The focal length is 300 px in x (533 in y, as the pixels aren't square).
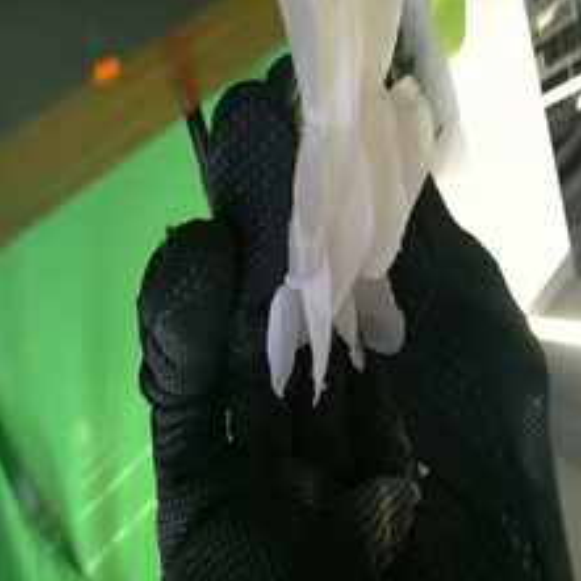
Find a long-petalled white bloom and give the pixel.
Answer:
[343,159]

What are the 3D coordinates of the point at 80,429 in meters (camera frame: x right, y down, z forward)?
(-0.736, 0.275, 1.043)

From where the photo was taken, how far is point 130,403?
1071mm

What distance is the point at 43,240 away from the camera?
100.1cm

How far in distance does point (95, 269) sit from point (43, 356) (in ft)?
0.788

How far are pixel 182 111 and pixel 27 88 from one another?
7.29 inches

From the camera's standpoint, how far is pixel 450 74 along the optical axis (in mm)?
2436

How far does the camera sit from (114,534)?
105.6cm

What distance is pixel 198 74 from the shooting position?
12.29 inches

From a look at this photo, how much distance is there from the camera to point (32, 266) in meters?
1.004

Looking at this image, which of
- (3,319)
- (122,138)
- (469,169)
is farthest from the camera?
(469,169)

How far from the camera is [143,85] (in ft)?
0.840

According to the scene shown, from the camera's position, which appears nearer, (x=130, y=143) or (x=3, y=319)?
(x=130, y=143)

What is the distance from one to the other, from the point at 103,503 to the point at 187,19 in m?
1.146

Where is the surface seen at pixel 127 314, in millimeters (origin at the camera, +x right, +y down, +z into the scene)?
(-577, 47, 1055)

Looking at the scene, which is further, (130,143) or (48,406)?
(48,406)

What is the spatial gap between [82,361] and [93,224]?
0.892 ft

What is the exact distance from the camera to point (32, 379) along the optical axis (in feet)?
3.341
